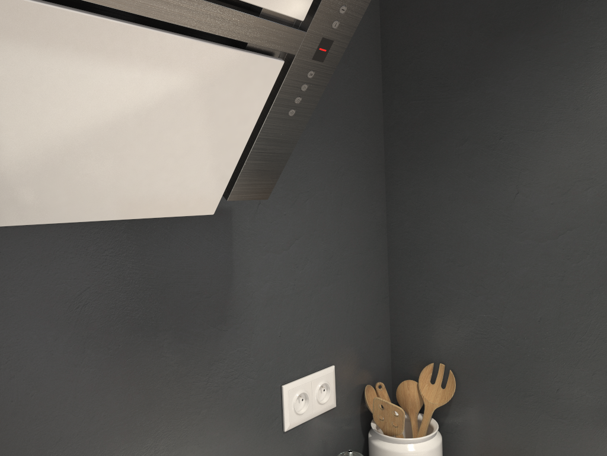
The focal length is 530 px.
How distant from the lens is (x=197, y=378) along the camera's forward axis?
0.81 meters

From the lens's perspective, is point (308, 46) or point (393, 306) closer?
point (308, 46)

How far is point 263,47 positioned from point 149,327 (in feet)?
1.36

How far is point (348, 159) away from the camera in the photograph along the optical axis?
109 cm

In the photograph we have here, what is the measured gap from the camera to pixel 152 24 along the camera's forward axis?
0.54 metres

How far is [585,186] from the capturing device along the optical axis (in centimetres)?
91

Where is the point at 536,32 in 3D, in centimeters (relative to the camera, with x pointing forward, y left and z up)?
(95, -42, 35)

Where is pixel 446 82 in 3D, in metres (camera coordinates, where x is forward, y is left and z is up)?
(1.07, -0.29, 0.30)

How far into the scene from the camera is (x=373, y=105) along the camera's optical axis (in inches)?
45.5

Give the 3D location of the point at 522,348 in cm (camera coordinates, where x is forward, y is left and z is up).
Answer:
(100, -42, -23)

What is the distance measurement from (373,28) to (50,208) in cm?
84

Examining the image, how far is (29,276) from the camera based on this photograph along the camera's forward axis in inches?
24.9

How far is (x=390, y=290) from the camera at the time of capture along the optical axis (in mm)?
1200

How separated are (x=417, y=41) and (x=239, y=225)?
575 millimetres

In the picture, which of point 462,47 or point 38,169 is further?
point 462,47

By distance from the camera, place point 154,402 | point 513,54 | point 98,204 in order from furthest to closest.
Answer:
point 513,54 > point 154,402 > point 98,204

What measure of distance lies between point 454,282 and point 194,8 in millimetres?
784

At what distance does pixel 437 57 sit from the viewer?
108cm

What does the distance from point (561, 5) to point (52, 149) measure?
2.83ft

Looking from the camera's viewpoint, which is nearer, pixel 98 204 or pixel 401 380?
pixel 98 204

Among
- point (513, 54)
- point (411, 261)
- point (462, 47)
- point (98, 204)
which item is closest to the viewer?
point (98, 204)

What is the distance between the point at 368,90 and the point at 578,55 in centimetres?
41

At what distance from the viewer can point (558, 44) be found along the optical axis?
0.93 meters
